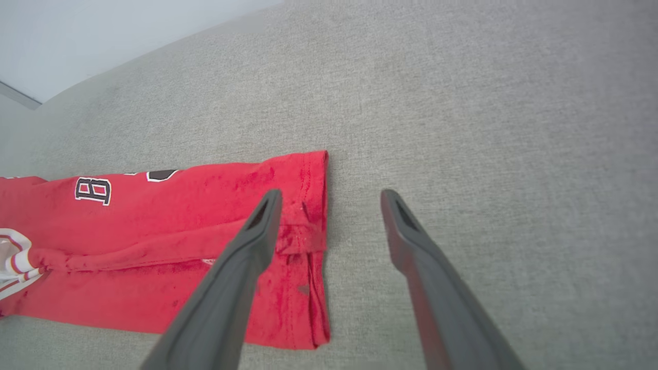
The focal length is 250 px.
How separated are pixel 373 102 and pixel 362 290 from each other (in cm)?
14.7

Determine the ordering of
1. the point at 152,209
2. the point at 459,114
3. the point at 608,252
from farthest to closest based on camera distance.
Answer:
the point at 152,209
the point at 459,114
the point at 608,252

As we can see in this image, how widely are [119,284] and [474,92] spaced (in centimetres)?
33.2

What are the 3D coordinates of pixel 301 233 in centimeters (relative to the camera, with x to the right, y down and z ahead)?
(-1.7, 3.3, 16.5)

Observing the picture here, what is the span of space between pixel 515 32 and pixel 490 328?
0.247 m

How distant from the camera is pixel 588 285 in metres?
0.131

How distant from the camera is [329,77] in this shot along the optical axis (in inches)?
9.36

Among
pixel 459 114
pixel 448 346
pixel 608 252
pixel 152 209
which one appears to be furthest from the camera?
pixel 152 209

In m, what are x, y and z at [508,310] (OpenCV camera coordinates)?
(0.101, 0.072, 0.138)

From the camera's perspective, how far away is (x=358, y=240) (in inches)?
6.77

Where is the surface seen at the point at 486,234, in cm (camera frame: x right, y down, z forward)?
(9.8, 3.2, 15.3)

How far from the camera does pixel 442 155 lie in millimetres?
177

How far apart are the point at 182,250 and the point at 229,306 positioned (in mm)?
156

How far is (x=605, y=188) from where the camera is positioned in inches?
5.65

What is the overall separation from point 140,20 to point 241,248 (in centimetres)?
71.3

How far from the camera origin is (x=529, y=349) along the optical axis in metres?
0.129

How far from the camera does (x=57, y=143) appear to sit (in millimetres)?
363

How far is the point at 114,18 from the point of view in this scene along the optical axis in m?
0.533

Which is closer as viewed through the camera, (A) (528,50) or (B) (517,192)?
(B) (517,192)

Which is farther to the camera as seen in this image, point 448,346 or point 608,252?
point 608,252

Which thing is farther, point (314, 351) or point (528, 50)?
point (528, 50)

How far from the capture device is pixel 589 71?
0.567 ft

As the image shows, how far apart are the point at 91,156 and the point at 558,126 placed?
47.6 cm
